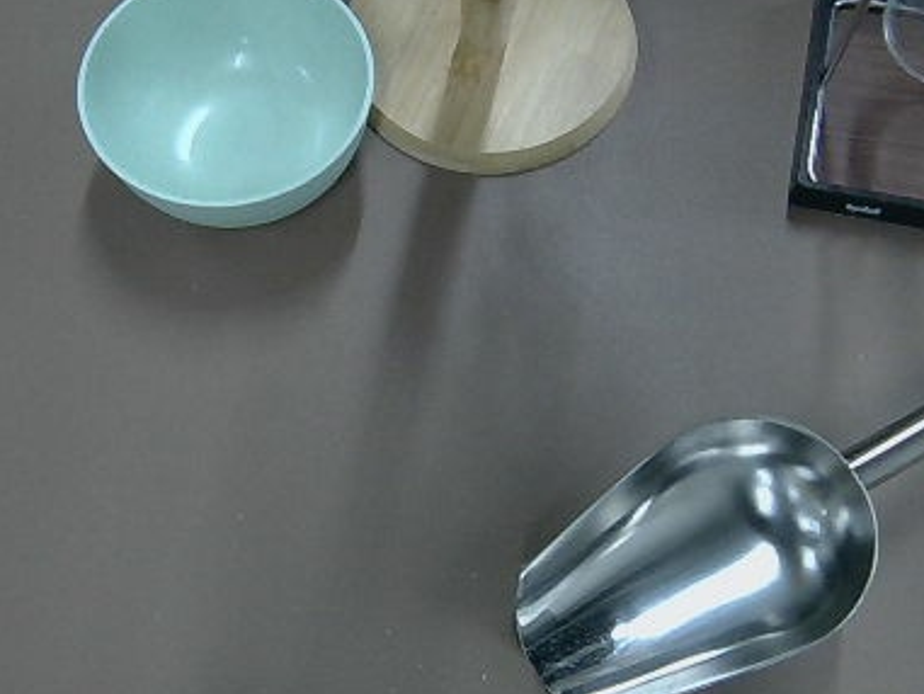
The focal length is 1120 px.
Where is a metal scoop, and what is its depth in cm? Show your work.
Location: (699, 566)
Opposite edges: (757, 420), (833, 633)
Span in the image = √((833 - 757)² + (633 - 420)²) = 226 px
Physical span ≈ 8.8 cm
Depth = focal length × physical span / span in the image = 1120 × 8.8 / 226 = 43.6 cm
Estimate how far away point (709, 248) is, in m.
0.529
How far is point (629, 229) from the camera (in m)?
0.534
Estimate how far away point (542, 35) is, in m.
0.562
